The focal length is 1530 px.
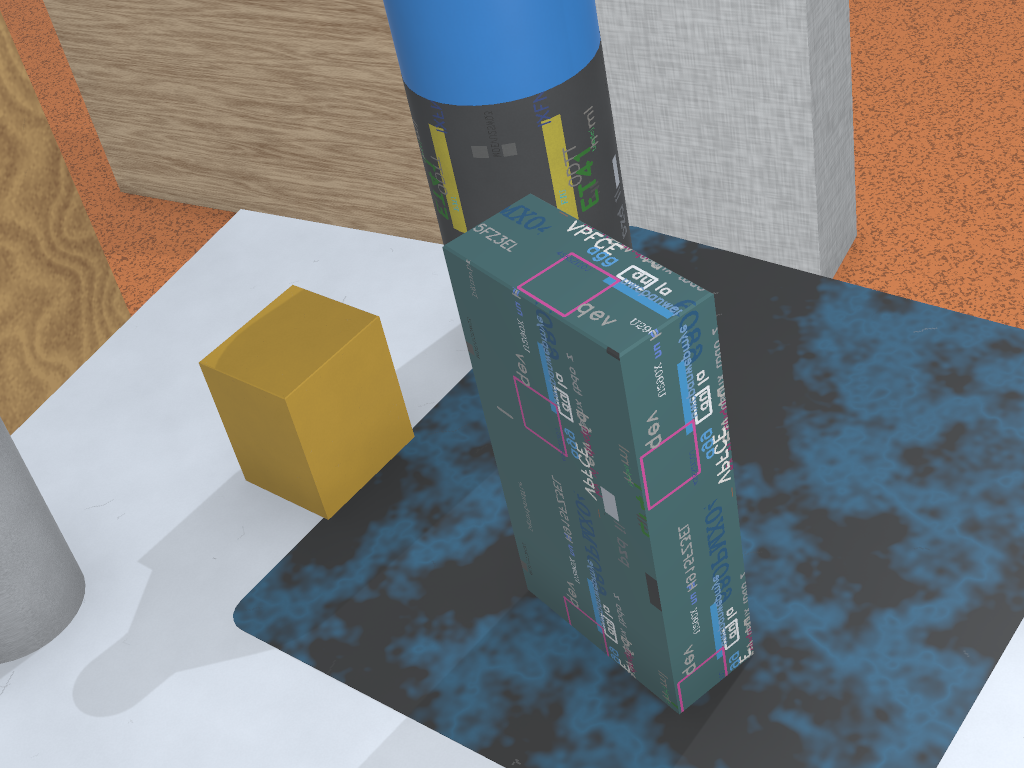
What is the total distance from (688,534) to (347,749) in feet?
0.544

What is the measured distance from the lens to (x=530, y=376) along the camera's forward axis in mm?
518

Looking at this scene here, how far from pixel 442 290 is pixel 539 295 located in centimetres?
31.8

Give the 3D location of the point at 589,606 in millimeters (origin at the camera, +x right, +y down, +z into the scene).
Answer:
(30, 86, 587)

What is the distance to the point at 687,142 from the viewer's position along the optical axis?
2.079 meters

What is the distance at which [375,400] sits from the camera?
2.252ft

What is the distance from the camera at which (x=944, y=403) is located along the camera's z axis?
67.4cm

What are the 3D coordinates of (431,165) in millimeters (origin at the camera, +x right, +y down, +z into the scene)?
(-35, -96, 673)

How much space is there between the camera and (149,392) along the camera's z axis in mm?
780

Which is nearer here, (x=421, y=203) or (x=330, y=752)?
(x=330, y=752)

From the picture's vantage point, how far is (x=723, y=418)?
0.507 meters

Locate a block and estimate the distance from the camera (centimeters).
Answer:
[309, 399], 65.1 centimeters

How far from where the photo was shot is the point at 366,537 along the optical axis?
2.209ft

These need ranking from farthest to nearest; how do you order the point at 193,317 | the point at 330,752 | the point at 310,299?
the point at 193,317 > the point at 310,299 > the point at 330,752

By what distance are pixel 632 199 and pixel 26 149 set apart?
1344 mm

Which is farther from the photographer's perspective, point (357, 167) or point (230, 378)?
point (357, 167)

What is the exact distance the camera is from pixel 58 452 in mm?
756

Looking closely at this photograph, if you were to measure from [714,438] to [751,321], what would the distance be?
240 millimetres
